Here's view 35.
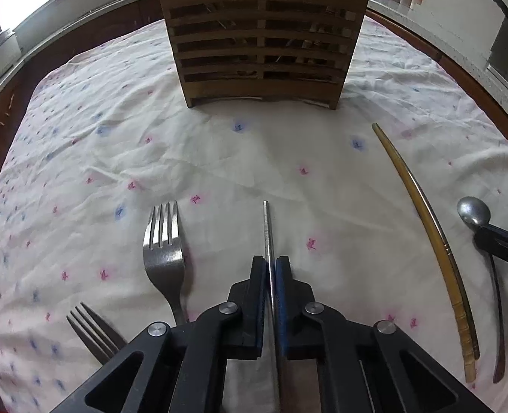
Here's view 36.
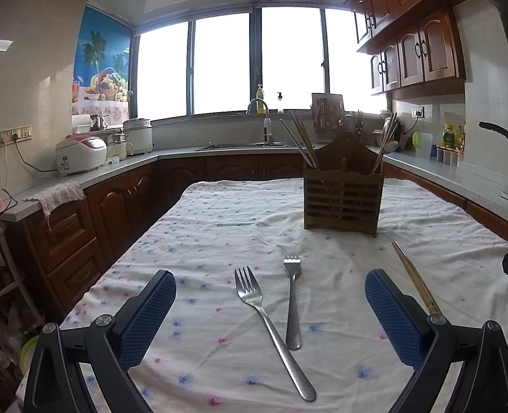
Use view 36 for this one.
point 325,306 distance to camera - 241 mm
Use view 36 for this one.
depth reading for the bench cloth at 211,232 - 439 mm
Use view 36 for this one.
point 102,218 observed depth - 966 mm
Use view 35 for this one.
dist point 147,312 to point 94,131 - 186 mm
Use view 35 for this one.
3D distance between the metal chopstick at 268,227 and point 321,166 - 62 mm
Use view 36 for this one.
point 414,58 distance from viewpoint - 950 mm
